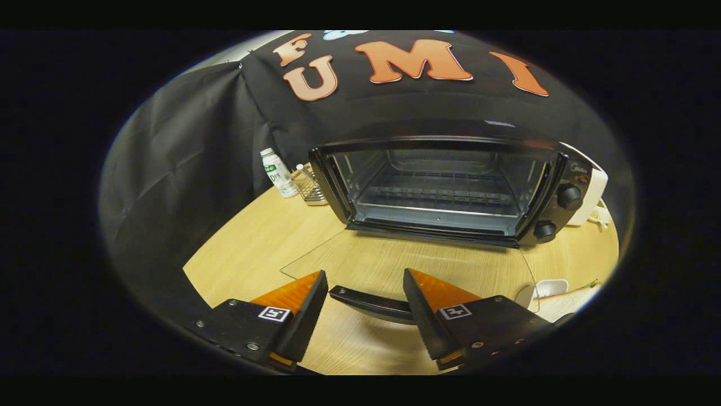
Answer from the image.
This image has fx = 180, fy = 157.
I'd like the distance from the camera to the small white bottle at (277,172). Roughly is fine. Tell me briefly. It's 49 centimeters away.
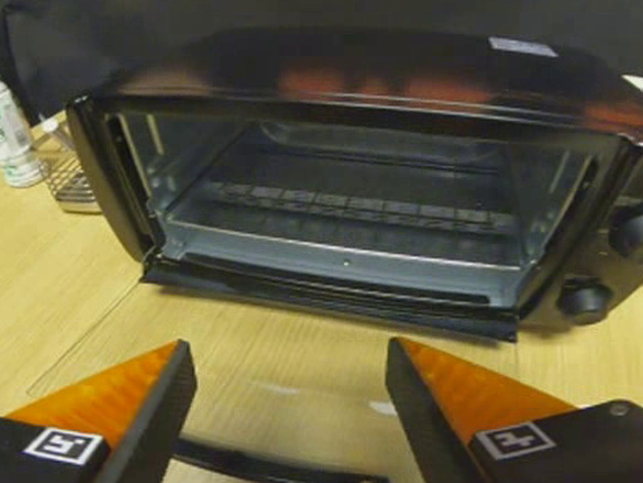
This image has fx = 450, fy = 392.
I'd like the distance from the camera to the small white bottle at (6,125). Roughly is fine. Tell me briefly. It's 43 centimeters away.
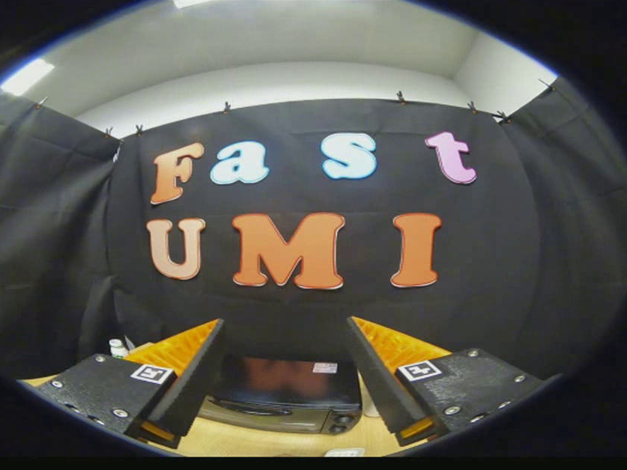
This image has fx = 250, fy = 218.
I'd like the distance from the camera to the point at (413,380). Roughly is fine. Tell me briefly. It's 7 centimeters away.
